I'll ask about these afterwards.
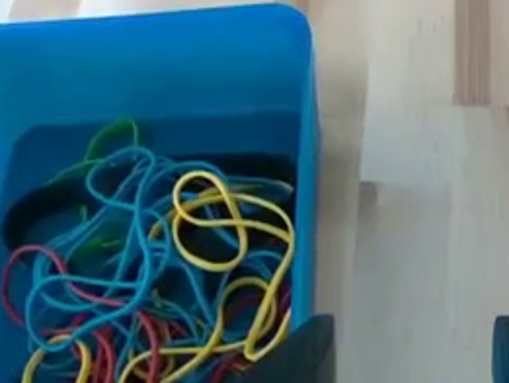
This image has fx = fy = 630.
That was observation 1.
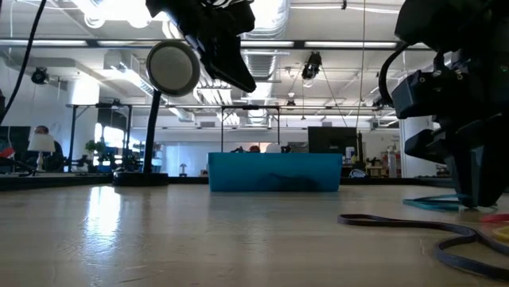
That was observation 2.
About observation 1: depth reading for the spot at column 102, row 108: 350 millimetres
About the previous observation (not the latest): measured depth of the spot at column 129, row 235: 284 millimetres
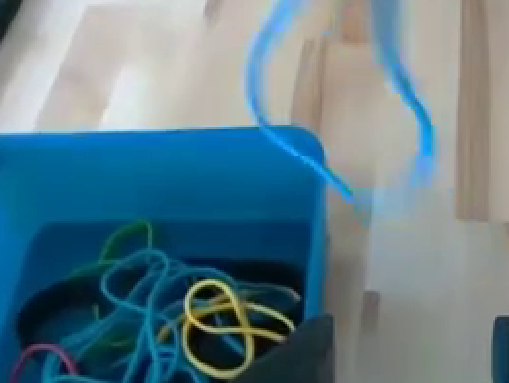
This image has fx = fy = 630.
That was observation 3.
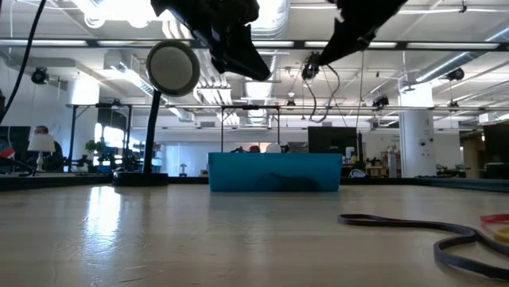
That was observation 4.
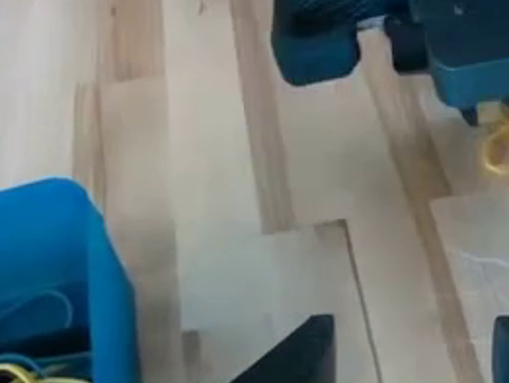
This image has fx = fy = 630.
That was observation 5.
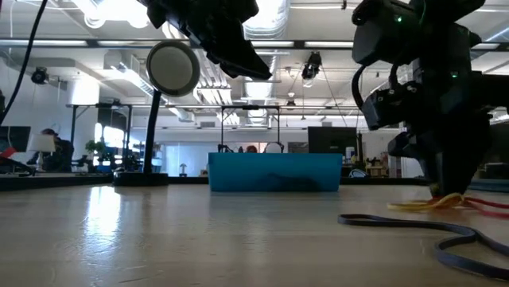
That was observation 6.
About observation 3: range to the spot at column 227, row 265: 333 millimetres
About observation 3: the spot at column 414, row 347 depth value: 291 millimetres
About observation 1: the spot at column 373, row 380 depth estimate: 262 millimetres
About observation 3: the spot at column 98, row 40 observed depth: 462 millimetres
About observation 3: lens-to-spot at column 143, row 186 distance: 344 millimetres
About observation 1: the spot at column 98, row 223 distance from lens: 302 millimetres
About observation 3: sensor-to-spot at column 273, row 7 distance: 443 millimetres
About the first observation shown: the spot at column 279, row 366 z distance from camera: 83 millimetres
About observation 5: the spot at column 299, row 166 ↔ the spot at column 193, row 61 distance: 109 millimetres
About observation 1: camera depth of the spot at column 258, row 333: 262 millimetres
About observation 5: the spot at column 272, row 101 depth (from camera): 377 millimetres
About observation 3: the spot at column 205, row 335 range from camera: 289 millimetres
